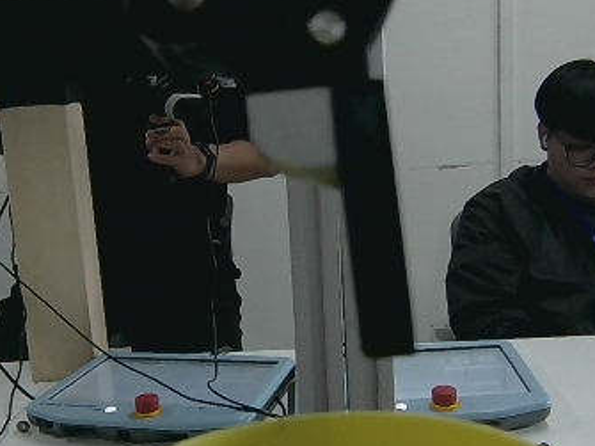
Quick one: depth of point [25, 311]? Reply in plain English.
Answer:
Looking through the camera, point [25, 311] is about 1171 millimeters away.
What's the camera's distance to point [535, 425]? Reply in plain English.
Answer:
The estimated depth of point [535, 425] from the camera is 961 millimeters.
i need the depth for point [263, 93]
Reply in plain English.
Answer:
The distance from the camera to point [263, 93] is 183 millimeters.
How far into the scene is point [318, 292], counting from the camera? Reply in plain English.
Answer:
The camera is separated from point [318, 292] by 513 millimeters.
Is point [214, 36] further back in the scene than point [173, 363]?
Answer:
No
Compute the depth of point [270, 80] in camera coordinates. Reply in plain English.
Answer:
Seen from the camera, point [270, 80] lies at a depth of 171 millimeters.
